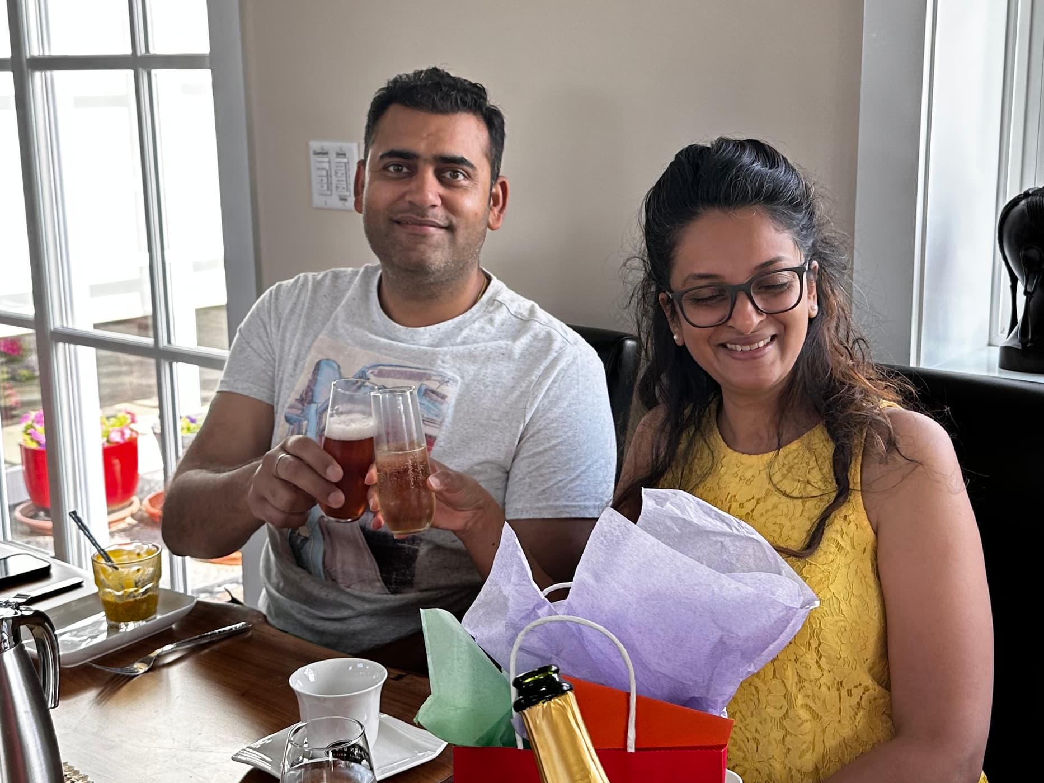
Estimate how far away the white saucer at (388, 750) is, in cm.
123.2
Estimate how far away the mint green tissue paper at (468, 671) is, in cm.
82.3
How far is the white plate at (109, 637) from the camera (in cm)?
154.6
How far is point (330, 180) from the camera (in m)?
2.37
